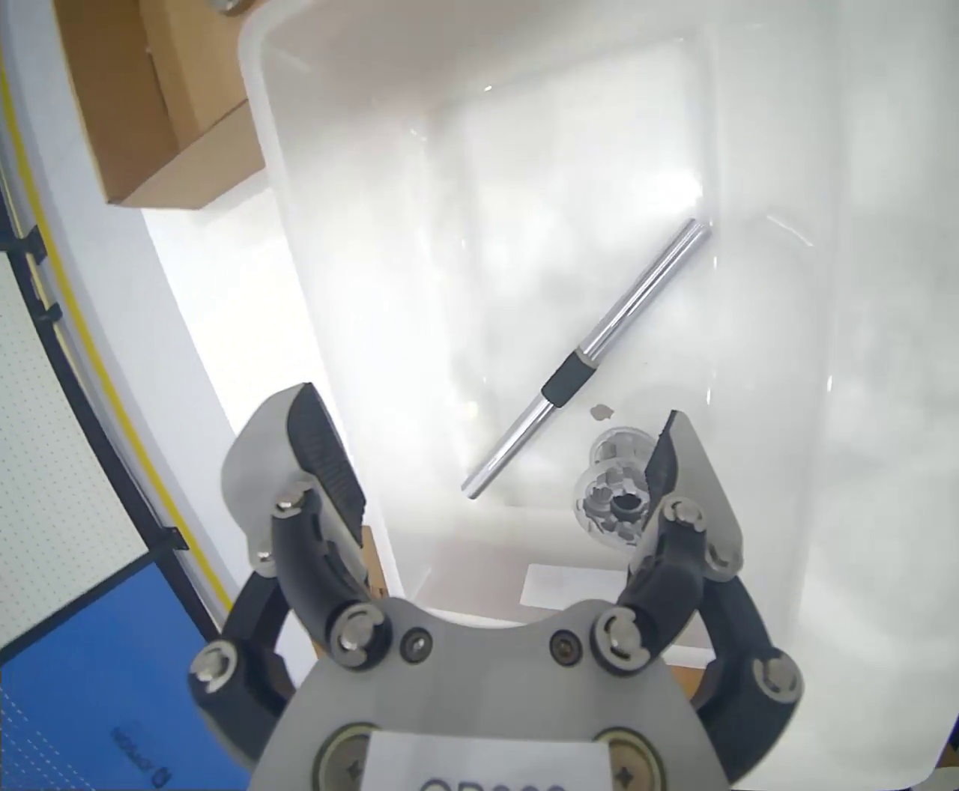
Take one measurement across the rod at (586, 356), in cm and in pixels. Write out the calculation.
Physical size: about 21.7 cm
Endpoints: (468, 498), (701, 221)
Size in the image = sqrt((701 - 468)^2 + (498 - 221)^2) = 362 px
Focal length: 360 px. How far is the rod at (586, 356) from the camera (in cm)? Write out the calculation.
Distance from the camera = focal length * physical size / size in the image = 360 * 21.7 / 362 = 21.6 cm
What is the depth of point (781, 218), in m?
0.16
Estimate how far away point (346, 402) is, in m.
0.18
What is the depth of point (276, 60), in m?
0.14
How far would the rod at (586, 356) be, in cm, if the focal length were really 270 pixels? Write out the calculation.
Distance from the camera = focal length * physical size / size in the image = 270 * 21.7 / 362 = 16.2 cm
